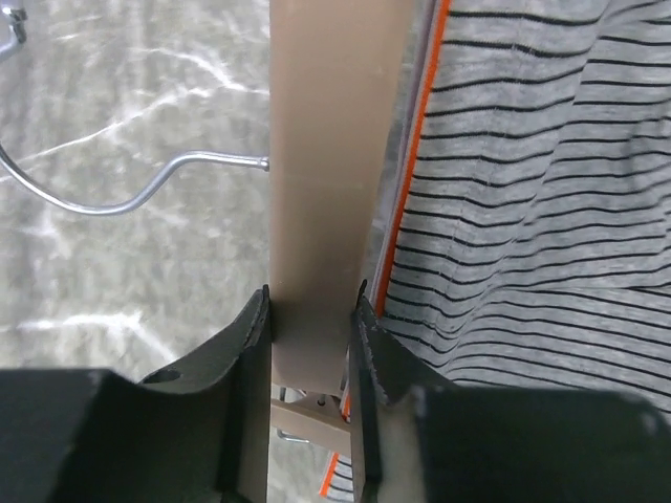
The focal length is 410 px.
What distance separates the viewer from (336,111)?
9.4 cm

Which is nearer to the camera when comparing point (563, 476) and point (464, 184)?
point (563, 476)

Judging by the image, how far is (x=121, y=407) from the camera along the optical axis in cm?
4.1

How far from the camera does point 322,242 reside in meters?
0.12

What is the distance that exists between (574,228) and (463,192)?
0.06 metres

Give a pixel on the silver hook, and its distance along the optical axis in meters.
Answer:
(111, 211), 0.241 meters

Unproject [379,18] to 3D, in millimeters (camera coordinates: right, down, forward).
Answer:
(9, -48, 83)

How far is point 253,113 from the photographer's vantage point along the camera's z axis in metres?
0.21

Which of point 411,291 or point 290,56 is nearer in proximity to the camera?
point 290,56

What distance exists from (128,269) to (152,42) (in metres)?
0.13

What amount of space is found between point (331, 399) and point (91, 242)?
17.8cm

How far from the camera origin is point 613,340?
158 millimetres

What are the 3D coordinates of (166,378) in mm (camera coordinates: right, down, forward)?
(-30, 22, 73)

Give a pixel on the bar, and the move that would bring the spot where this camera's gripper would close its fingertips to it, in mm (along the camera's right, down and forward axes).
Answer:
(320, 157), offset (3, -41, -48)

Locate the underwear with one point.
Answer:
(524, 209)

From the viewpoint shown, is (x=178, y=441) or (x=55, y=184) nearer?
(x=178, y=441)

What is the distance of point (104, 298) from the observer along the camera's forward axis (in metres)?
0.24

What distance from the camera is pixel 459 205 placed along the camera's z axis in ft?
0.43

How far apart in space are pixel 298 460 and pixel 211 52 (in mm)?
217

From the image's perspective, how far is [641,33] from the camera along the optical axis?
0.15m
